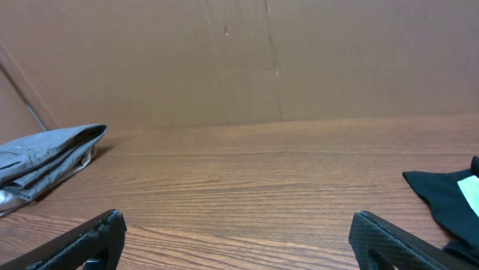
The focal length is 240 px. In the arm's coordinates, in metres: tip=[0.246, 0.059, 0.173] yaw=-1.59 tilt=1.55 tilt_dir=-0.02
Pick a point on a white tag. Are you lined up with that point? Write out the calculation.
White tag: pixel (468, 184)
Spot straight below the gripper: below the picture
Offset right in the picture ≈ 0.267 m
Offset up in the picture ≈ 0.177 m
Picture right, in the arm's axes = (cos(yaw), sin(yaw)) = (cos(-1.59), sin(-1.59)) = (-0.019, -1.000)
Picture up, in the arm's axes = (-sin(yaw), cos(yaw)) = (1.000, -0.019)
Move = offset right × picture right + offset up × picture up = 0.267 × (-0.019, -1.000) + 0.177 × (1.000, -0.019) = (0.172, -0.270) m
Goal = tip + move = (0.246, 0.059) + (0.172, -0.270) = (0.418, -0.211) m
Length of the move = √(0.172² + (-0.270)²) = 0.320 m
Lined up (within 0.02 m)? 0.320 ≥ 0.02, so no
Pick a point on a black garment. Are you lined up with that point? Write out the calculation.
Black garment: pixel (435, 186)
Spot straight below the gripper: below the picture
Offset right in the picture ≈ 0.241 m
Offset up in the picture ≈ 0.195 m
Picture right, in the arm's axes = (cos(yaw), sin(yaw)) = (cos(-1.59), sin(-1.59)) = (-0.019, -1.000)
Picture up, in the arm's axes = (-sin(yaw), cos(yaw)) = (1.000, -0.019)
Move = offset right × picture right + offset up × picture up = 0.241 × (-0.019, -1.000) + 0.195 × (1.000, -0.019) = (0.190, -0.245) m
Goal = tip + move = (0.246, 0.059) + (0.190, -0.245) = (0.436, -0.186) m
Length of the move = √(0.190² + (-0.245)²) = 0.310 m
Lined up (within 0.02 m)? 0.310 ≥ 0.02, so no
